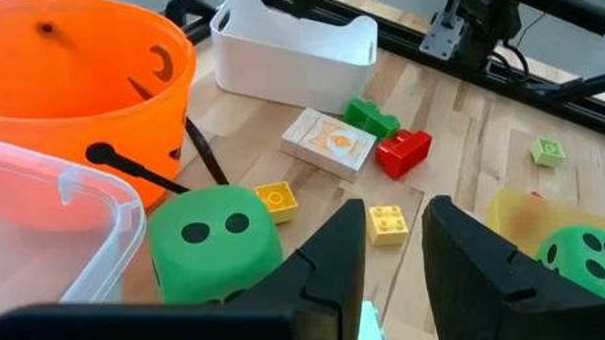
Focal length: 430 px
Give me the side offset to the bucket at (63, 72), measured from the fingertips. Roughly is fine. Don't use digits.
Left by twenty-seven centimetres
Given the gripper's current pointing direction, how far ahead of the fingertips is the green die at (583, 253)? Roughly is fine. Don't use digits.
Nineteen centimetres
How far is the green die at (583, 253) laterally from where the fingertips are? Roughly is fine. Don't use digits.
Right by seventeen centimetres
